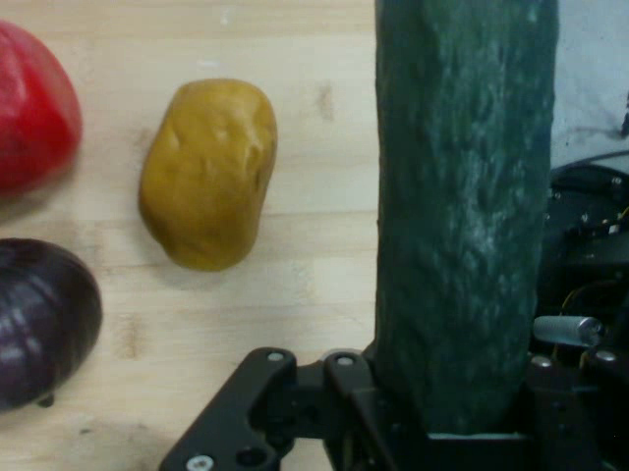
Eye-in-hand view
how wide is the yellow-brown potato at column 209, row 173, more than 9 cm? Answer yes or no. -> no
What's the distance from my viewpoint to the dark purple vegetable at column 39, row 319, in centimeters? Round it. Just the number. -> 24
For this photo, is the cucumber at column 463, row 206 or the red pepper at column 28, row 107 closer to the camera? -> cucumber
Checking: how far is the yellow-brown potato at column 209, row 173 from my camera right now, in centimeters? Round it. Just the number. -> 27
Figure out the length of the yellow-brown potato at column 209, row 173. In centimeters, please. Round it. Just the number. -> 9
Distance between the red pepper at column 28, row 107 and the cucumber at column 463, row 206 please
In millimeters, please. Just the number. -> 220
